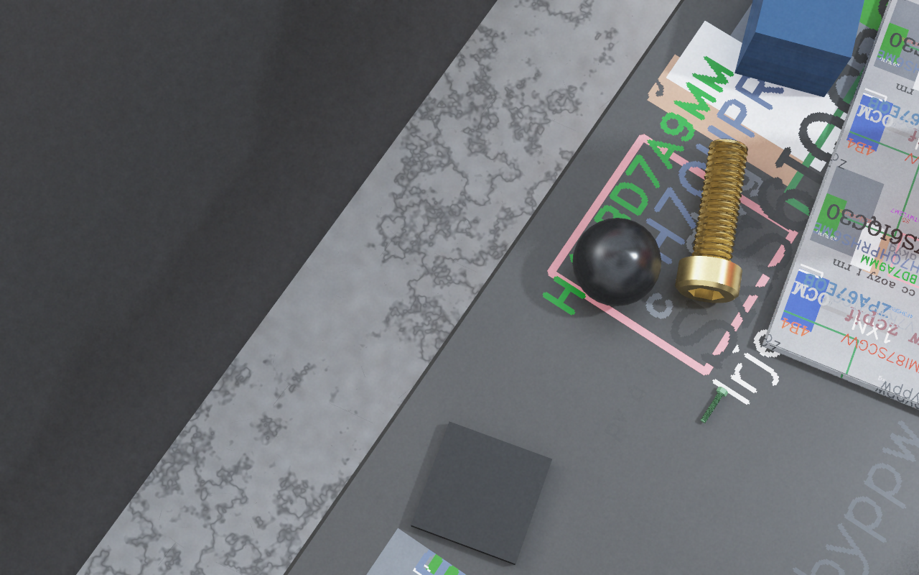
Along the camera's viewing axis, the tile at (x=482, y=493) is 65 cm out.
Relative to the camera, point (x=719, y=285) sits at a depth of 65 cm.
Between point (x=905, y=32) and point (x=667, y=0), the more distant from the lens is point (x=667, y=0).
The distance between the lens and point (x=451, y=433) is 65 cm.
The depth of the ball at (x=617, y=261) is 64 cm.
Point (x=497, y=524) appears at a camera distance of 64 cm.
